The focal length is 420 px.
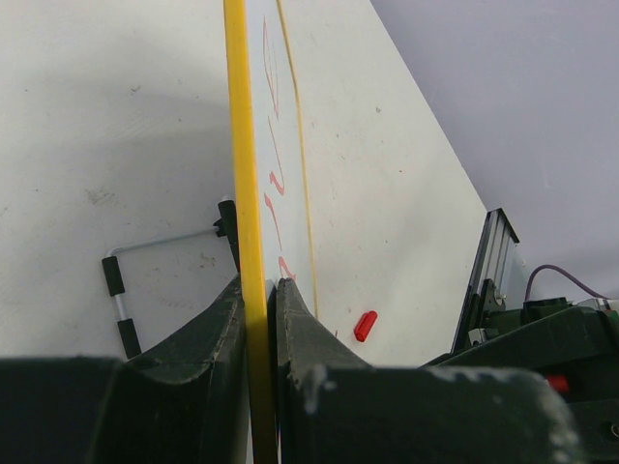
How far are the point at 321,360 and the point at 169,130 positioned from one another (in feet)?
1.042

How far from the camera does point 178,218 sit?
333 mm

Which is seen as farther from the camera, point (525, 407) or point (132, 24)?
point (132, 24)

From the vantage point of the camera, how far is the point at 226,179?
15.04 inches

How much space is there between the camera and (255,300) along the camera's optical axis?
0.367 feet

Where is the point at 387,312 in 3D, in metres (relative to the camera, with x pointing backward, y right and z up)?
(-0.516, 0.094, -0.099)

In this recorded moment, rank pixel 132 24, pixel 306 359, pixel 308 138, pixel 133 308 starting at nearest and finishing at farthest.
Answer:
pixel 306 359 → pixel 133 308 → pixel 132 24 → pixel 308 138

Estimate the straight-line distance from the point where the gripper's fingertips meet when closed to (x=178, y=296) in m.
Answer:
0.189

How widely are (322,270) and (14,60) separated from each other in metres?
0.319

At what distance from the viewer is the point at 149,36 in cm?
36.0

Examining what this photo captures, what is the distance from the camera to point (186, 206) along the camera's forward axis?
0.341m

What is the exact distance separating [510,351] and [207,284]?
0.727 ft

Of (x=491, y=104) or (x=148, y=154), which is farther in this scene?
(x=491, y=104)

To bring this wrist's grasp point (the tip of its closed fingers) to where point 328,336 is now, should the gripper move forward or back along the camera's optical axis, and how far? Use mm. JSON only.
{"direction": "back", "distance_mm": 58}

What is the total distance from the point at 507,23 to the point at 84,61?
662 millimetres

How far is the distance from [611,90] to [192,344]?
0.832 m

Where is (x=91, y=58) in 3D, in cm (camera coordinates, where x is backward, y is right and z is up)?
(-31.3, -17.0, 13.5)

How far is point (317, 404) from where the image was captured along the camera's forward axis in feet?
0.104

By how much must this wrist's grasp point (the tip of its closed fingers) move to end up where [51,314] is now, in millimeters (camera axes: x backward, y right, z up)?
(-99, -145, -33)

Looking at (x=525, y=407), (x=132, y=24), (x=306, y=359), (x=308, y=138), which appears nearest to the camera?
(x=525, y=407)

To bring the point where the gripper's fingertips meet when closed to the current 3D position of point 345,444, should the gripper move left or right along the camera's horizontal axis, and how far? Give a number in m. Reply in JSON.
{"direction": "right", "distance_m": 0.018}

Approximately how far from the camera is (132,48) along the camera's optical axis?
342 mm

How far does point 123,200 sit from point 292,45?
0.318 m

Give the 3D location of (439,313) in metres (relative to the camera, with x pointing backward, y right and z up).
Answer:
(-0.611, 0.185, -0.117)

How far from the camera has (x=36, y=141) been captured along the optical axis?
267 millimetres

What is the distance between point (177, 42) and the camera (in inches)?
15.01

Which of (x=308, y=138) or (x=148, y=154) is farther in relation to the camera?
(x=308, y=138)
